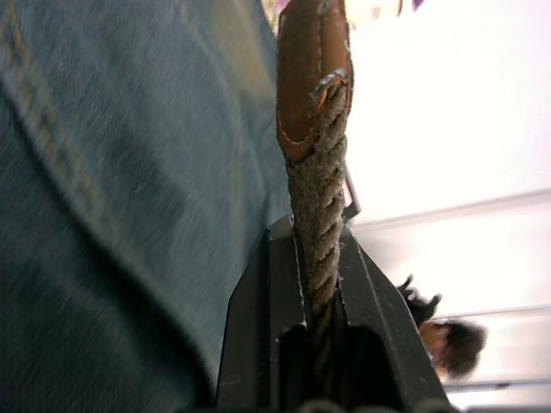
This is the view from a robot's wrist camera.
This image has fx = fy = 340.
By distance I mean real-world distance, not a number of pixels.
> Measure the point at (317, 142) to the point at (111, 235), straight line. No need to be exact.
I'd say 7 centimeters.
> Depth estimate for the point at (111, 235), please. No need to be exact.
10 centimeters from the camera.
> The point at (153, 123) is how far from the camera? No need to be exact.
Its depth is about 13 centimeters.
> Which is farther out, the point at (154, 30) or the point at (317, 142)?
The farther one is the point at (154, 30).
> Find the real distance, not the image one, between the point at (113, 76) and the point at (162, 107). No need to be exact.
It's about 3 centimeters.
